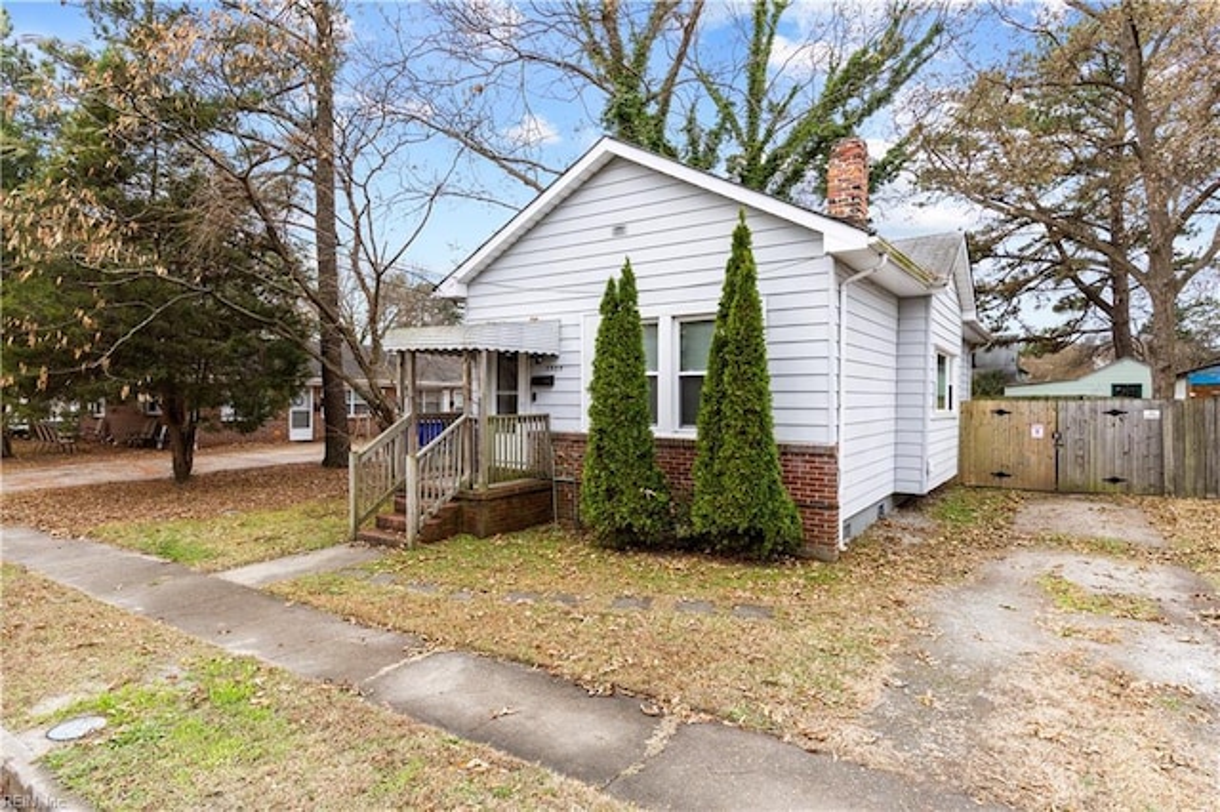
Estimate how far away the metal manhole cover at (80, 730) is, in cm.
365.2
